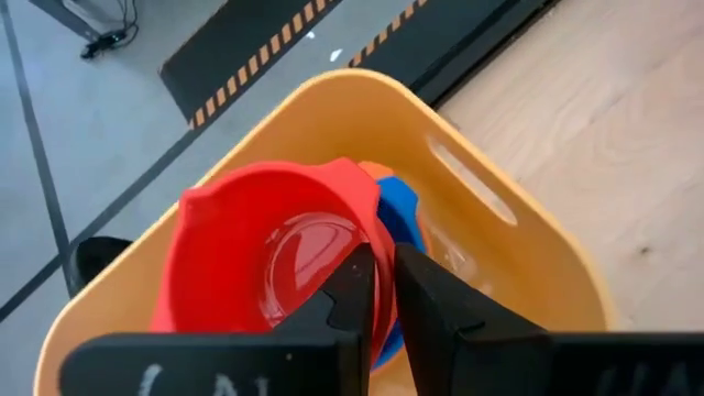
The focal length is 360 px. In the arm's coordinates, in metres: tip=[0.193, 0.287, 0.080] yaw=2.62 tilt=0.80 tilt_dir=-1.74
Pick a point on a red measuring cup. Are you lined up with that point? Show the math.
Red measuring cup: pixel (275, 221)
Spot straight below the gripper: (429, 295)
Offset right in the image ≈ -0.044 m
Offset up in the image ≈ 0.020 m
Image right, in the arm's axes = (cos(yaw), sin(yaw)) = (cos(2.62), sin(2.62)) = (-0.867, 0.498)
Image up, in the arm's axes = (-sin(yaw), cos(yaw)) = (-0.498, -0.867)
Move = offset right × image right + offset up × image up = -0.044 × (-0.867, 0.498) + 0.020 × (-0.498, -0.867) = (0.028, -0.039) m
Target = tip + move = (0.193, 0.287) + (0.028, -0.039) = (0.221, 0.248) m
Distance to move = √(0.028² + (-0.039)²) = 0.048 m
Lined up (within 0.02 m)? 0.048 ≥ 0.02, so no
